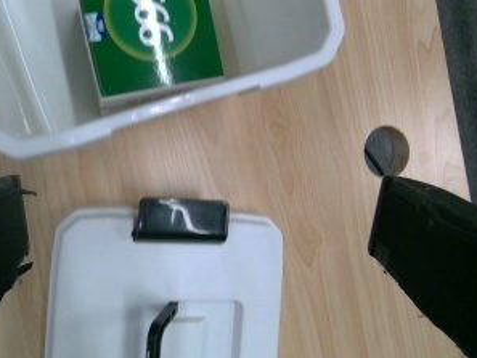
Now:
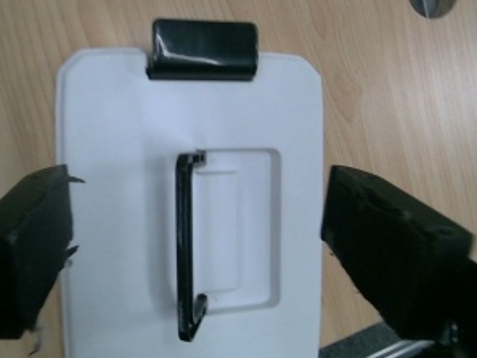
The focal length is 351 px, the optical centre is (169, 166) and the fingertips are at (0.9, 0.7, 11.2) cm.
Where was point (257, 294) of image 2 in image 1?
out of view
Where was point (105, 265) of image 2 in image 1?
out of view
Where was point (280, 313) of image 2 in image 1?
out of view
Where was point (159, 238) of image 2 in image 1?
out of view
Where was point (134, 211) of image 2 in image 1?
[108, 354]
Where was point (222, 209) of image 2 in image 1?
[188, 352]
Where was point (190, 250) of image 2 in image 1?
out of view
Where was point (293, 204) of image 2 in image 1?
[251, 349]
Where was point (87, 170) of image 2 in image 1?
[72, 317]
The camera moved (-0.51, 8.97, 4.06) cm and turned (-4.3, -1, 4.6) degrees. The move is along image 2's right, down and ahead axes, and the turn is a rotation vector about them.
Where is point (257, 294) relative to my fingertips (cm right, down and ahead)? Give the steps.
Match in image 1: out of view, so can't triangulate
Depth by eye ~ 24.0 cm
Right of the camera = (x - centre x) * depth / focal length = (257 - 169) * 24.0 / 351 = 6.0 cm
Down from the camera = (y - centre y) * depth / focal length = (294 - 166) * 24.0 / 351 = 8.8 cm
From the fingertips = (right, down, depth) - fingertips = (6.0, 8.8, 24.0) - (0.9, 0.7, 11.2) = (5.1, 8.1, 12.8) cm
Between the fingers? no
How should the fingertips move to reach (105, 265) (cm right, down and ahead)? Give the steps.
Match in image 1: out of view, so can't triangulate
Depth by eye ~ 21.6 cm
Right of the camera = (x - centre x) * depth / focal length = (105 - 169) * 21.6 / 351 = -3.9 cm
Down from the camera = (y - centre y) * depth / focal length = (265 - 166) * 21.6 / 351 = 6.1 cm
From the fingertips = (right, down, depth) - fingertips = (-3.9, 6.1, 21.6) - (0.9, 0.7, 11.2) = (-4.8, 5.4, 10.4) cm
Between the fingers? no
